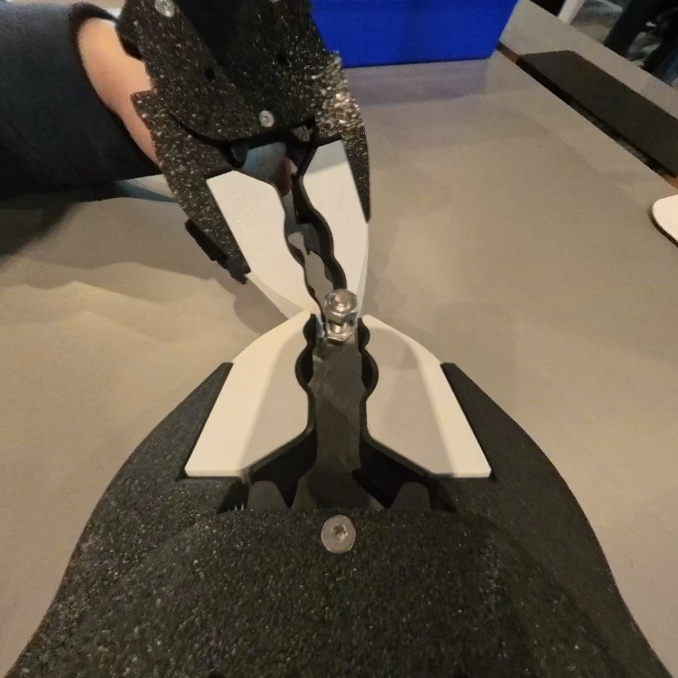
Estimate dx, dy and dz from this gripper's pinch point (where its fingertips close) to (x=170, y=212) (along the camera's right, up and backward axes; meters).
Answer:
(-0.123, 0.083, -0.066)

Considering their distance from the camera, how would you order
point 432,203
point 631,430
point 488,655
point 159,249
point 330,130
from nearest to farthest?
point 488,655 < point 330,130 < point 631,430 < point 159,249 < point 432,203

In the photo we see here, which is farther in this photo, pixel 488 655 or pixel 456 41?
pixel 456 41

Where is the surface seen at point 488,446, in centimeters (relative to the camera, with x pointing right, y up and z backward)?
(3.5, -2.5, -6.7)

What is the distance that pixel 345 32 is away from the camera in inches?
11.71

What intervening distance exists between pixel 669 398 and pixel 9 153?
0.418 metres

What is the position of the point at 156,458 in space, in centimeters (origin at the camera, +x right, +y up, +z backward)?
(-4.1, -2.7, -6.5)

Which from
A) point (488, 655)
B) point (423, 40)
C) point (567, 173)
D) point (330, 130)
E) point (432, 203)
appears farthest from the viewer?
point (423, 40)

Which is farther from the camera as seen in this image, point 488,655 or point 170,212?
point 170,212

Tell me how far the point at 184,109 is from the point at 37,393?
15.5cm

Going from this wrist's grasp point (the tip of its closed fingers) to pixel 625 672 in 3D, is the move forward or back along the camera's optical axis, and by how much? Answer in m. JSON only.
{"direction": "back", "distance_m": 0.107}

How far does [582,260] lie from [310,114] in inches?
8.71

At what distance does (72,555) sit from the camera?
118mm

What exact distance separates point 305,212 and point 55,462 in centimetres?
16.8

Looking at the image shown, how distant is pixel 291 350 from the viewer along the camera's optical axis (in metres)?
0.100

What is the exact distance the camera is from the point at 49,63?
0.145 metres

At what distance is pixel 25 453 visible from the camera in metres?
0.134

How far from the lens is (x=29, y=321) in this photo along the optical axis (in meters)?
0.163

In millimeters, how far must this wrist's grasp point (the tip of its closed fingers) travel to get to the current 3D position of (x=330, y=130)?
87

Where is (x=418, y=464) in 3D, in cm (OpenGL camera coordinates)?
(1.8, -2.8, -6.4)

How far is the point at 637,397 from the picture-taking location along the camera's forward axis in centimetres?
16.9

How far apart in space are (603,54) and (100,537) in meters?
0.690

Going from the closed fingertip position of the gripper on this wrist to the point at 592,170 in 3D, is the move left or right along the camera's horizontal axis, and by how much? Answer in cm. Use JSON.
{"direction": "right", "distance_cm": 24.1}

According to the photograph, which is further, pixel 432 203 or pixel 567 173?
pixel 567 173

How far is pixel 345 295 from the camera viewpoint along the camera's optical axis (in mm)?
143

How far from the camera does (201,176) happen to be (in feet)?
0.382

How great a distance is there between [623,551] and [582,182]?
28.9 centimetres
